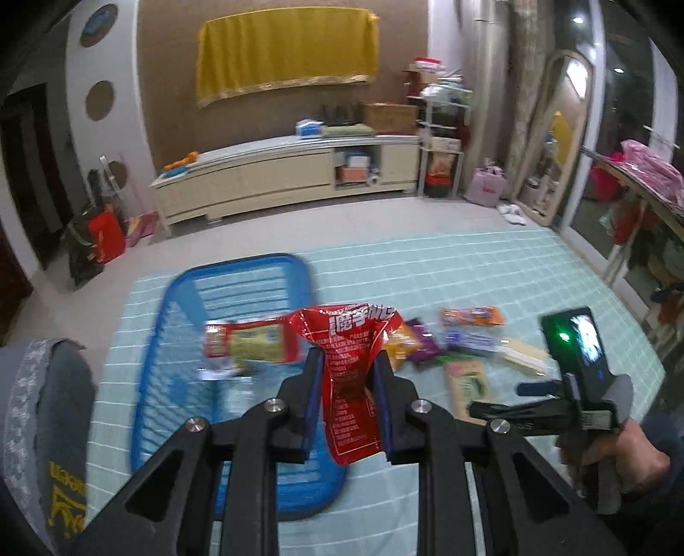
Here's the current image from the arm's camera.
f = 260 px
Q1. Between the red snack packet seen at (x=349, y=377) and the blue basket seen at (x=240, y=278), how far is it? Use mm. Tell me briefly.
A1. 213mm or so.

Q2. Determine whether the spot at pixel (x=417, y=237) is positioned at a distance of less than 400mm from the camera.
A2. no

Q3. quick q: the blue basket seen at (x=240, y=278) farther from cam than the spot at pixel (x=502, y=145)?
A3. no

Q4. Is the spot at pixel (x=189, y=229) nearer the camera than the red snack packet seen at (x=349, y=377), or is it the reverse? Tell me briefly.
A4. Looks like the red snack packet seen at (x=349, y=377).

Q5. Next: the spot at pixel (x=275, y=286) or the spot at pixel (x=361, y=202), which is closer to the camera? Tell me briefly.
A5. The spot at pixel (x=275, y=286) is the nearer one.

